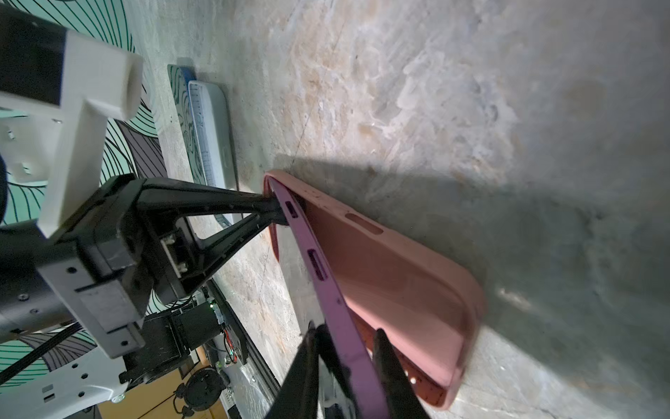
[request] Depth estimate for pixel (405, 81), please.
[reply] Around 3.4 inches.
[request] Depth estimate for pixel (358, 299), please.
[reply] Around 5.1 inches.
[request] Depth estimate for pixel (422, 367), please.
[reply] Around 4.4 inches.
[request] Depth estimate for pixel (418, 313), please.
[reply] Around 4.0 inches.
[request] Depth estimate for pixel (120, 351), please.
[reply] Around 5.0 inches.
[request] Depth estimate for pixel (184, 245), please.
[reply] Around 6.0 inches.
